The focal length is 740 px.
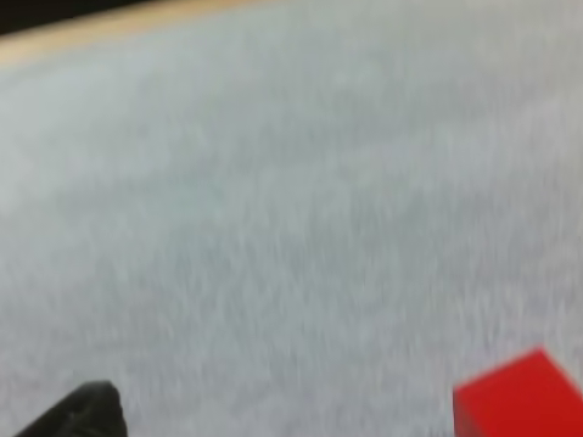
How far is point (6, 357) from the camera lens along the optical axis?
0.401 m

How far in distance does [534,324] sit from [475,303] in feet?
0.102

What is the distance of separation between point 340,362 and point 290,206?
0.122 metres

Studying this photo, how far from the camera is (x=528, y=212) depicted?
0.416 metres

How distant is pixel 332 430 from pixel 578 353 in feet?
0.396

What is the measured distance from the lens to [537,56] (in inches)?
20.86

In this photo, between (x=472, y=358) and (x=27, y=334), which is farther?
(x=27, y=334)

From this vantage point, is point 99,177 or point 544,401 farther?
point 99,177

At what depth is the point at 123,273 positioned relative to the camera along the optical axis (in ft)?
1.419

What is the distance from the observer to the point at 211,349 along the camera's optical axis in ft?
1.250

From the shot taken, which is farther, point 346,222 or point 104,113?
point 104,113

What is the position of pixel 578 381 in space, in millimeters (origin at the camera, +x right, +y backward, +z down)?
(131, -333, 74)

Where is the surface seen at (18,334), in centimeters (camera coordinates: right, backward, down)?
(-14.8, -41.2, 6.3)

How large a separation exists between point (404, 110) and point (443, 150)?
52mm

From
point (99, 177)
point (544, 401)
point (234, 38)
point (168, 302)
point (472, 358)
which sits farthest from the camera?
point (234, 38)

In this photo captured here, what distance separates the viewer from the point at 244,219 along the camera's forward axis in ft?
1.477

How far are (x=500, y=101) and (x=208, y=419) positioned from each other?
11.38 inches

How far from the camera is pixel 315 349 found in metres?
0.369

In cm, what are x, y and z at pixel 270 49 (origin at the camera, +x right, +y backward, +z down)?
(-1.6, -59.2, -13.3)

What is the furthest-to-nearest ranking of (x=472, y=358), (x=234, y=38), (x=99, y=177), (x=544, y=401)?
(x=234, y=38), (x=99, y=177), (x=472, y=358), (x=544, y=401)

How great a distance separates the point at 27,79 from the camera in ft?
2.017

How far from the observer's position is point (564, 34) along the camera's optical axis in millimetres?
545

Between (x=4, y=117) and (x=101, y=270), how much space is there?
0.206 m
